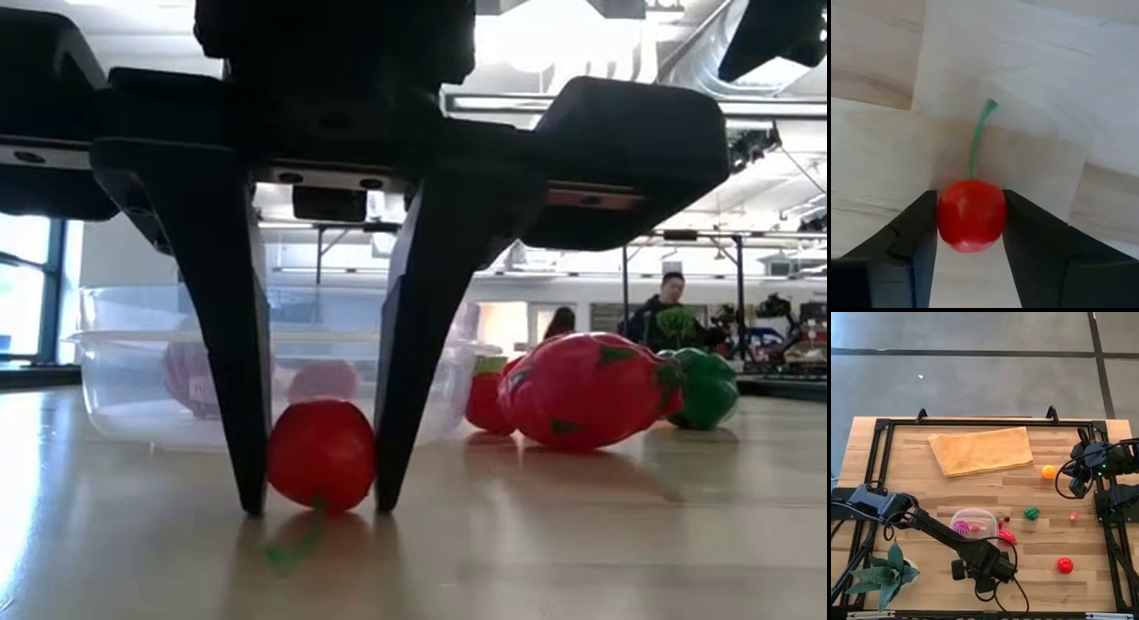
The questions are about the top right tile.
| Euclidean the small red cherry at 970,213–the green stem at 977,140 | 0.029 m. |
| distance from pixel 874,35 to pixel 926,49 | 0.019 m. |
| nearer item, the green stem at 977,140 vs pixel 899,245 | Pixel 899,245. |
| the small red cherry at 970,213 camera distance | 0.090 m. |
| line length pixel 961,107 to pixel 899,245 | 0.058 m. |
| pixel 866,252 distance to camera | 0.057 m. |
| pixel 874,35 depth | 0.094 m. |
